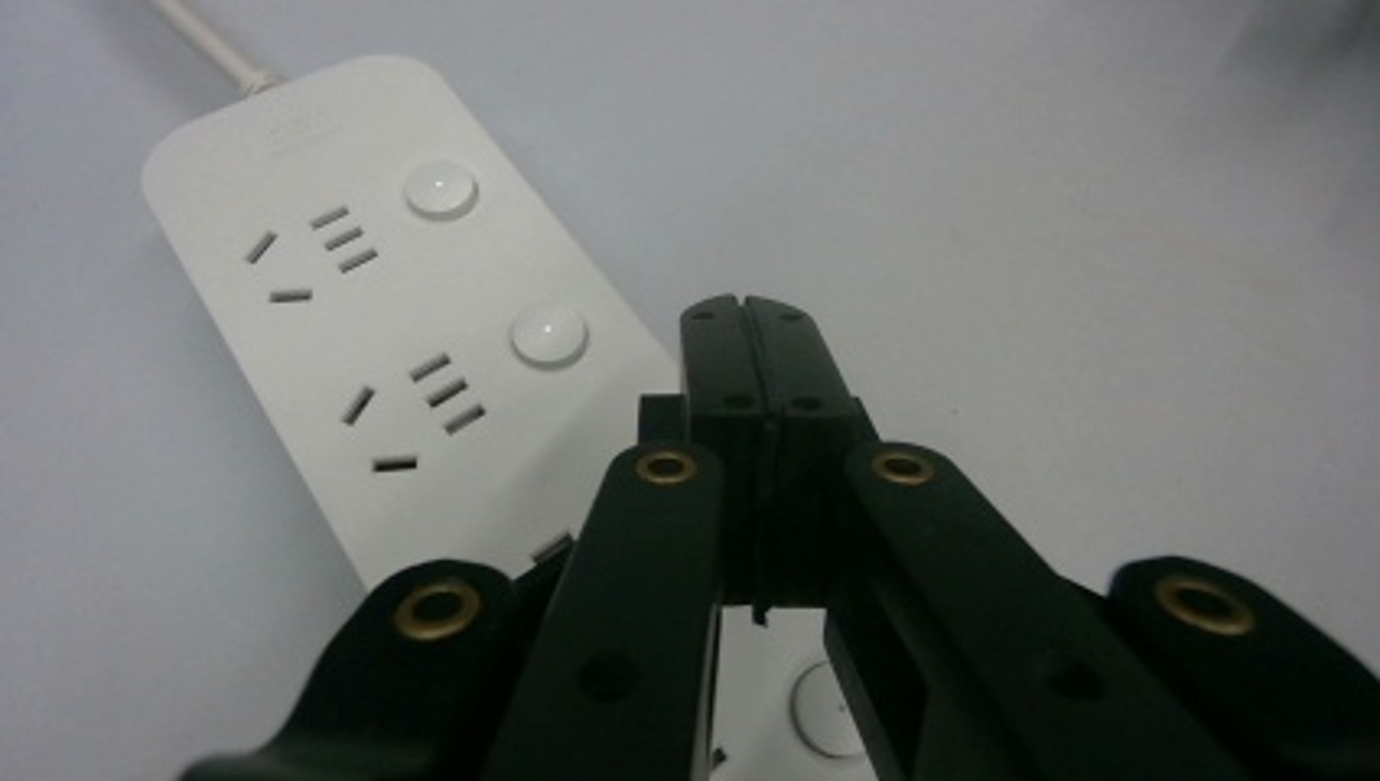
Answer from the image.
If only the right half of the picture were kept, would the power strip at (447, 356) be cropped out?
Yes
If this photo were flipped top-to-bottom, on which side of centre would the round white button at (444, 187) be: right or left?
Left
